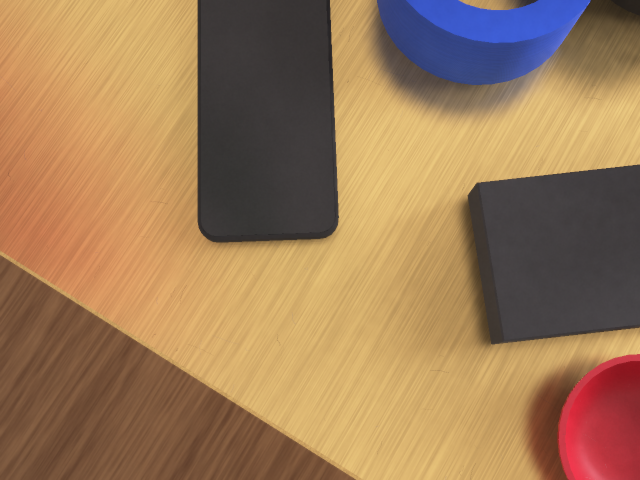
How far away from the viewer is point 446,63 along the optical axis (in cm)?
36.5

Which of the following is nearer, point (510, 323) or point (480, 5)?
point (510, 323)

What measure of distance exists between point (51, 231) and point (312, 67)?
0.161 meters

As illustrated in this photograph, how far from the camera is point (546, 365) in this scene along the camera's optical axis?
352 millimetres

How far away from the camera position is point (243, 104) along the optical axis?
37.2 cm

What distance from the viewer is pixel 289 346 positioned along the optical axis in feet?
1.165

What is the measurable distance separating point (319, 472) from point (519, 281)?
69.8 centimetres

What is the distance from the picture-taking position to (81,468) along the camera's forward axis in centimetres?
96.6

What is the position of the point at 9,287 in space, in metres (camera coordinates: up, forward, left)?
(-0.068, 1.017, 0.445)

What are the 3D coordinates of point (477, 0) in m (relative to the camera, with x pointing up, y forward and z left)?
(0.132, 0.392, -0.087)

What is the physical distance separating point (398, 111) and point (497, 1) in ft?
0.279

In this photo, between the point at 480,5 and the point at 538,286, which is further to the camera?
the point at 480,5

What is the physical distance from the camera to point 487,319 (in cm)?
35.5

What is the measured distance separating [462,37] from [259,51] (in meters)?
0.109

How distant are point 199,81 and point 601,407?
0.858 feet

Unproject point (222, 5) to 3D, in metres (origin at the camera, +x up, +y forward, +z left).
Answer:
(0.127, 0.384, 0.053)

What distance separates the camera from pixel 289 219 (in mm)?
360

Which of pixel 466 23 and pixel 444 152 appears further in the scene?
pixel 444 152

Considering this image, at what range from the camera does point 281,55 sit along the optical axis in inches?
14.87

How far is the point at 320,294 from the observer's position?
0.360m

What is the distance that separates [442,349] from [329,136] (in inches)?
4.84
